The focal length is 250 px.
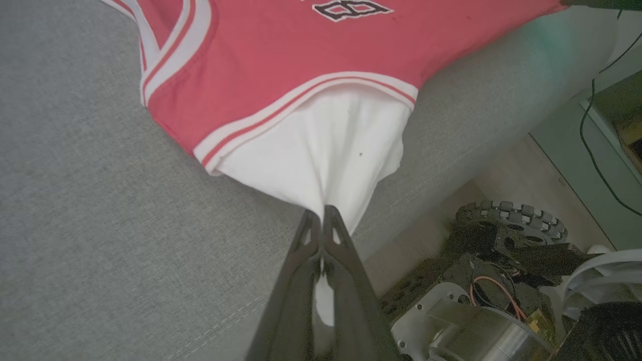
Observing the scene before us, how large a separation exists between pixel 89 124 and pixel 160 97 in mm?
52

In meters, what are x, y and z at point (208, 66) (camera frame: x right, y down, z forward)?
(-0.073, -0.081, 0.157)

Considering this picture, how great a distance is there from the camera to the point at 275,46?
0.170 metres

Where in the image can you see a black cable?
(592, 87)

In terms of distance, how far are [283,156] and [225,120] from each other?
0.151 ft

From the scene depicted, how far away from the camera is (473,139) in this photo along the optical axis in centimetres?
24.5

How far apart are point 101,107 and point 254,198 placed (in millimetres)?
116

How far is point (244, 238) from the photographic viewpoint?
0.168 metres

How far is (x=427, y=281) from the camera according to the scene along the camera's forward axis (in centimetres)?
44.3

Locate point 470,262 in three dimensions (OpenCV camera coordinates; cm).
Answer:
(27.2, 13.2, 44.3)

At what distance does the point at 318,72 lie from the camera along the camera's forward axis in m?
0.164

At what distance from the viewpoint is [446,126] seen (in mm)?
233

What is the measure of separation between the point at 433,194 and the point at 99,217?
0.836 ft

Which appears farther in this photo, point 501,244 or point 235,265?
point 501,244

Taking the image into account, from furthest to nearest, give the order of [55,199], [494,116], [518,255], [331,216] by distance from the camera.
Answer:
[518,255]
[494,116]
[55,199]
[331,216]

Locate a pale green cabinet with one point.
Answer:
(572, 155)

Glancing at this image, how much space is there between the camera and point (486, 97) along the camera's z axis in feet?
0.831

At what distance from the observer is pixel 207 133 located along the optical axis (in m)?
0.131

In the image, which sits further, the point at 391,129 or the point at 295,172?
the point at 391,129
